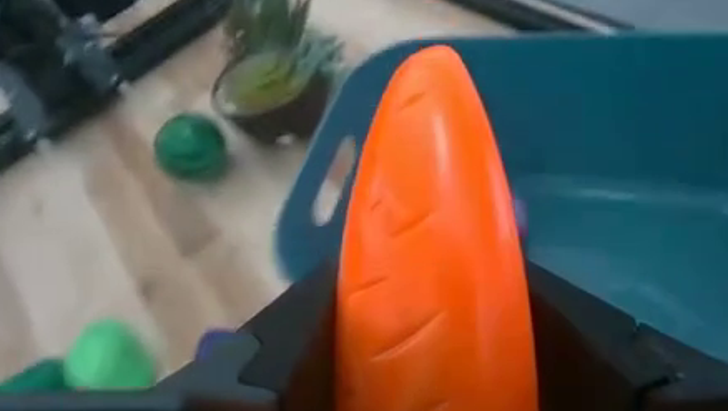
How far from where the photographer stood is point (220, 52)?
2.045ft

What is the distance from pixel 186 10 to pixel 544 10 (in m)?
0.436

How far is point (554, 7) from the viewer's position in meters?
0.490

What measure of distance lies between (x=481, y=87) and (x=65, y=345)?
1.227 ft

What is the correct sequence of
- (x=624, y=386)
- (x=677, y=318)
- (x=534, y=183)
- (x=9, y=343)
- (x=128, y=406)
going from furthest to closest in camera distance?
(x=9, y=343) → (x=534, y=183) → (x=677, y=318) → (x=624, y=386) → (x=128, y=406)

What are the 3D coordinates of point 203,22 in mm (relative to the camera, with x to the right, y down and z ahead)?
(-196, -224, 654)

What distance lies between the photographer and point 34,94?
61.0cm

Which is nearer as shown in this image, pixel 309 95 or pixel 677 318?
pixel 677 318

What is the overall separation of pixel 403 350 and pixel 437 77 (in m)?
0.042

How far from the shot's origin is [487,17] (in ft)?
1.716

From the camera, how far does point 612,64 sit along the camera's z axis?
30.7cm

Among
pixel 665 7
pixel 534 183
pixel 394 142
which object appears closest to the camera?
pixel 394 142

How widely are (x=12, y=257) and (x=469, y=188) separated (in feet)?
1.836

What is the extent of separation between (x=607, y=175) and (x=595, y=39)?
0.351 feet

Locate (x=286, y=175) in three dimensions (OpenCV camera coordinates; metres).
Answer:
(-0.068, -0.027, 0.475)

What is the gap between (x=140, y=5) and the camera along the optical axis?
0.726 meters

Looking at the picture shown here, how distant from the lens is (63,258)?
0.491 meters

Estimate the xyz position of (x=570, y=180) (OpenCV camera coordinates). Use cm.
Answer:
(14.6, -1.8, 37.9)

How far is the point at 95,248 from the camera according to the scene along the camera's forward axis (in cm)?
48.7

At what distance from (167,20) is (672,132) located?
0.585 meters

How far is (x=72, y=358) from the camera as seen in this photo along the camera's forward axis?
36.9 cm

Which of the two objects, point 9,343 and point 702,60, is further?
point 9,343
